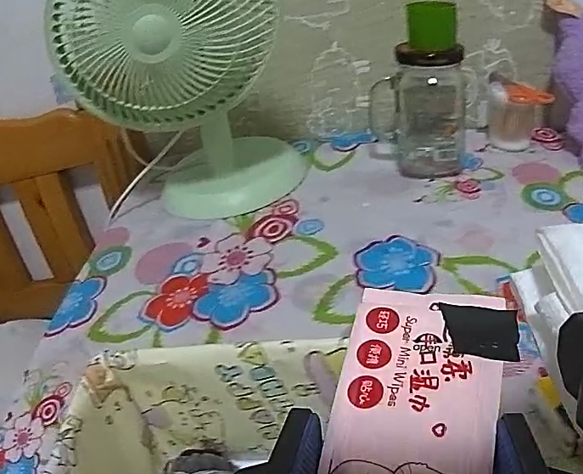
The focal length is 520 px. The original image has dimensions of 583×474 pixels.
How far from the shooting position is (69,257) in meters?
0.80

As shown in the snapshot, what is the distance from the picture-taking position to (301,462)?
100 mm

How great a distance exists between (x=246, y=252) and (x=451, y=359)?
0.38 meters

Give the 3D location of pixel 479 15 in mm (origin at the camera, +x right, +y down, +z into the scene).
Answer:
(221, -283, 581)

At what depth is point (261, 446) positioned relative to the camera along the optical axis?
271mm

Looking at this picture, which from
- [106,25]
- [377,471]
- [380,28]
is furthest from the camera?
[380,28]

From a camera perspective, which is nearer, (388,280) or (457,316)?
(457,316)

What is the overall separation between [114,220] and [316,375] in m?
0.43

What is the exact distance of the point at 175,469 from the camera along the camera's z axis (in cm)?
25.2

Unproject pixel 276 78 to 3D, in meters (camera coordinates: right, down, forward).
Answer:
(-0.025, -0.204, 0.658)

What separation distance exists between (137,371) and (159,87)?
27.3cm

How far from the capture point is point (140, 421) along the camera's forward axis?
0.27 metres

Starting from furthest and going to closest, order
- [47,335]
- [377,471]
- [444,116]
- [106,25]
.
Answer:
[444,116] → [47,335] → [106,25] → [377,471]

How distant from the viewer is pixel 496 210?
0.48 m

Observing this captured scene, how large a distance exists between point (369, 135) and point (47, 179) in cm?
47.8

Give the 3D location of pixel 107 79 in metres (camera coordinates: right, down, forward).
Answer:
(-0.170, -0.141, 0.436)

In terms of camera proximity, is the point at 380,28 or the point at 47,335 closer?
the point at 47,335

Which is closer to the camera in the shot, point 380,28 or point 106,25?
point 106,25

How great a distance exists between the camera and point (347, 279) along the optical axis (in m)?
0.43

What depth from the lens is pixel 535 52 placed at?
59.3 centimetres

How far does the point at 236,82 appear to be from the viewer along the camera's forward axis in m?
0.46

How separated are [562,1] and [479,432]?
616mm

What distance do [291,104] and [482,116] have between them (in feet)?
0.82
